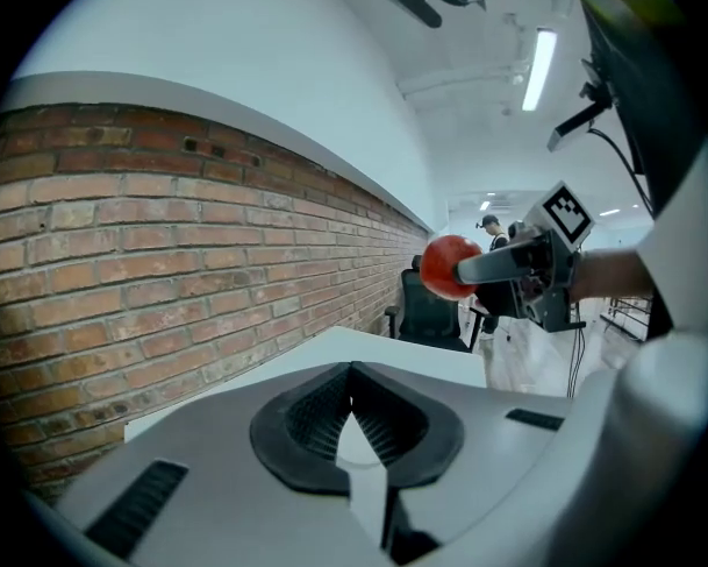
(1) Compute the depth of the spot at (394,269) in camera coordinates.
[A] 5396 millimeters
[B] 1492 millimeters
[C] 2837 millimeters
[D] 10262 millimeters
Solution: [B]
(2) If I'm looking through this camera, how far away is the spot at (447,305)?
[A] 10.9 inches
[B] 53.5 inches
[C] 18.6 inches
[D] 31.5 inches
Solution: [B]
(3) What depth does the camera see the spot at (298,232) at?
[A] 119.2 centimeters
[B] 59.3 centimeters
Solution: [B]
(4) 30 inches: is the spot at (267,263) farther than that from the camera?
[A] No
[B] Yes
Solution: [A]
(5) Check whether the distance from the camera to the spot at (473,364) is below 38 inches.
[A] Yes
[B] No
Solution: [A]
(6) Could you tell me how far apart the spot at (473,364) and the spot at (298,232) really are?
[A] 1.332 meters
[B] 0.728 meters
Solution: [B]
